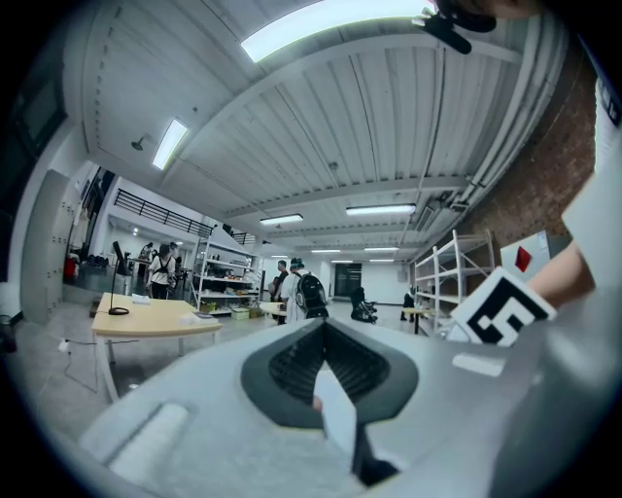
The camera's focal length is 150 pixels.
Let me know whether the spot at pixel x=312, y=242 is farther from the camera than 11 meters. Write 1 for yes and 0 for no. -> 0
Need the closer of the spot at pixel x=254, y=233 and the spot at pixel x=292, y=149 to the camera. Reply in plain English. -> Out of the spot at pixel x=254, y=233 and the spot at pixel x=292, y=149, closest to the camera is the spot at pixel x=292, y=149.
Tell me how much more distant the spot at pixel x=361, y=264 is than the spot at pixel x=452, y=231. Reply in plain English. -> The additional distance from the camera to the spot at pixel x=361, y=264, beyond the spot at pixel x=452, y=231, is 2.50 meters.
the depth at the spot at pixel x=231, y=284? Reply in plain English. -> The camera is separated from the spot at pixel x=231, y=284 by 3.79 meters.
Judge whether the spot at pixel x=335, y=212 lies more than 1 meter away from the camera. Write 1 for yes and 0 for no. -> 1
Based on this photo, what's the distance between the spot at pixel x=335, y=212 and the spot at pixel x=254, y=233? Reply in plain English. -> Taking depth into account, the spot at pixel x=335, y=212 and the spot at pixel x=254, y=233 are 2.68 meters apart.
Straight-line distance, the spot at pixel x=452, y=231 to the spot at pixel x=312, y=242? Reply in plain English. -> As the crow flies, the spot at pixel x=452, y=231 to the spot at pixel x=312, y=242 is 3.90 meters.
